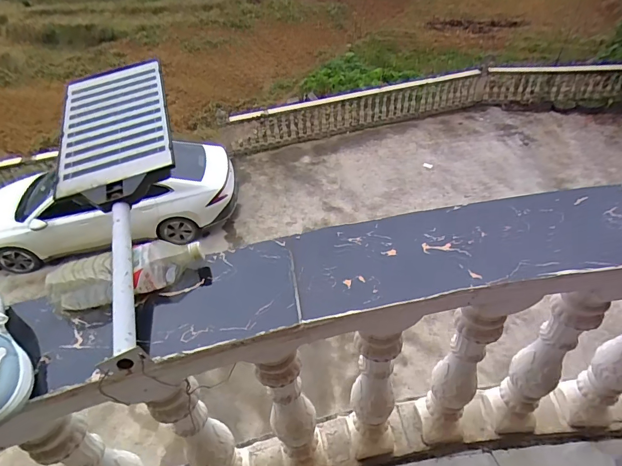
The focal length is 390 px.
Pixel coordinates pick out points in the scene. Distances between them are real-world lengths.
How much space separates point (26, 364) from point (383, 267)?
1.676 ft

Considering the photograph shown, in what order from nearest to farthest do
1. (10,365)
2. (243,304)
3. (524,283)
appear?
(10,365) → (524,283) → (243,304)

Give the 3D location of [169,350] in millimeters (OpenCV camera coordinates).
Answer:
(-192, 160, 531)

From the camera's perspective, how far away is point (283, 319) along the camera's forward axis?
555mm

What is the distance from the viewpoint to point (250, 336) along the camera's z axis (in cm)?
53.8

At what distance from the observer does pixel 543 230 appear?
2.115ft

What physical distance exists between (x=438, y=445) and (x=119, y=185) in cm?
107.9

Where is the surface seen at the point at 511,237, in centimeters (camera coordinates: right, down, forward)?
(32.8, 0.7, 64.1)

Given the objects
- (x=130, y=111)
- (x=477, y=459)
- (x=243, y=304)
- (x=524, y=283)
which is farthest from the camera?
(x=477, y=459)

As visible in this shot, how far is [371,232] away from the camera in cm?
66.7

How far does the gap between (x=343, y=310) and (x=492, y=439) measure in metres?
0.884

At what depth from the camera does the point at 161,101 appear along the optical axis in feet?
2.560

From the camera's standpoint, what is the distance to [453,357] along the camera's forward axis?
86.6 cm

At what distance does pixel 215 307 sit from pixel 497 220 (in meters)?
0.498

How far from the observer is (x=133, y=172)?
2.237ft

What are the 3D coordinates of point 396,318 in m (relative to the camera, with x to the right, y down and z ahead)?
(0.130, 0.130, 0.598)

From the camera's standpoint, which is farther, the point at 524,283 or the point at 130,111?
the point at 130,111

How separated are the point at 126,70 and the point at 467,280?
85.2 cm

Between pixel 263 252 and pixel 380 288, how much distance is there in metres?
0.202

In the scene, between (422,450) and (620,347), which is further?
(422,450)

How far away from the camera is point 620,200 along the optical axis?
0.676m

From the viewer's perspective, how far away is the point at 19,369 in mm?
496

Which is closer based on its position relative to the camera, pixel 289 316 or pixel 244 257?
pixel 289 316
